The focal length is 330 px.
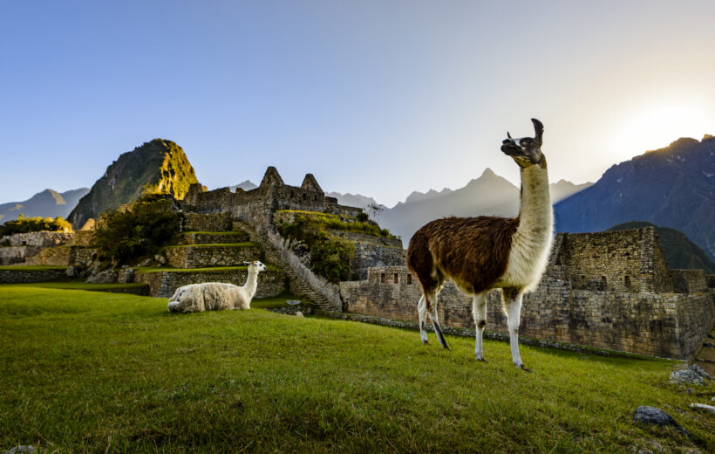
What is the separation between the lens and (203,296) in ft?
33.3

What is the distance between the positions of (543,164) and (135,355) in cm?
670

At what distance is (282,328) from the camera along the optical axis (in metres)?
7.48

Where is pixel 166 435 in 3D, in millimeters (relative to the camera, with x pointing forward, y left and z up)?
(2328, 1325, -1446)

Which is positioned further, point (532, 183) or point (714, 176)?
point (714, 176)

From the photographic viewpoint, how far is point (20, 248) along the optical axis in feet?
107

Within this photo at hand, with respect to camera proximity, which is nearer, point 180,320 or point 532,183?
point 532,183

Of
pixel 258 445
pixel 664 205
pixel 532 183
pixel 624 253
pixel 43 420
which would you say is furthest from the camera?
pixel 664 205

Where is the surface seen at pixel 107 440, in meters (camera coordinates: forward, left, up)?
(2.20, 1.64, -1.40)

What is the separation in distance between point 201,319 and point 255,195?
21227mm

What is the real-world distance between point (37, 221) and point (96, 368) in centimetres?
4969

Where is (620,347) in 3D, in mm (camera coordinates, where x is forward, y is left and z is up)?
(9469, -7433, -3415)

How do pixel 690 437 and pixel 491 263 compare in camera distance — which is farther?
pixel 491 263

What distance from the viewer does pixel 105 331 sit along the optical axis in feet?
23.4

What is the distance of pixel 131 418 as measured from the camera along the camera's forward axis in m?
2.58

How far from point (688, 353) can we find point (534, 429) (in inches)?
389

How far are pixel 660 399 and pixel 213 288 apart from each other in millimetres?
10427

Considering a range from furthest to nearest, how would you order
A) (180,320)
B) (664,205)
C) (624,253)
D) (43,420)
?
(664,205)
(624,253)
(180,320)
(43,420)

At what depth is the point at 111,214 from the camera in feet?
90.1

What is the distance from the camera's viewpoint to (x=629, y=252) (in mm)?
15492

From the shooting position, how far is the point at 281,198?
91.1 ft

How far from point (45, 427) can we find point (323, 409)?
6.66 ft

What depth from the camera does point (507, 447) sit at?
2391mm
